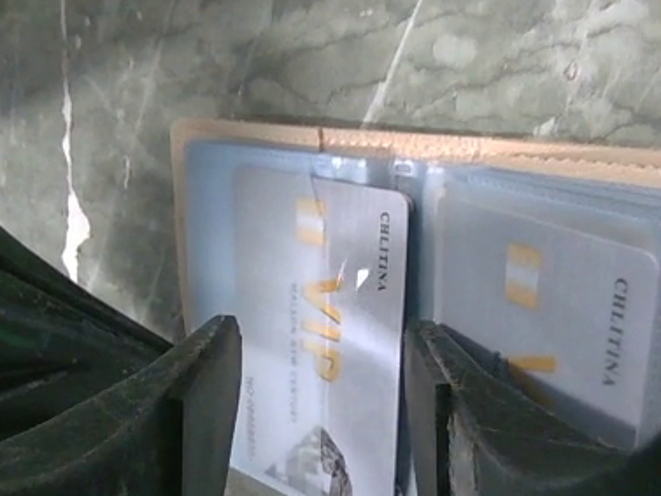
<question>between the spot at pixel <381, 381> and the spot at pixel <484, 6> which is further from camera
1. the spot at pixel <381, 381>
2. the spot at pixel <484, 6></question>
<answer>1</answer>
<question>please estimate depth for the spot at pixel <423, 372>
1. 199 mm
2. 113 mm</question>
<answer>2</answer>
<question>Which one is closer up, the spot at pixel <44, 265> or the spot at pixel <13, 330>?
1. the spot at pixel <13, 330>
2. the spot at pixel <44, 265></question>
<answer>1</answer>
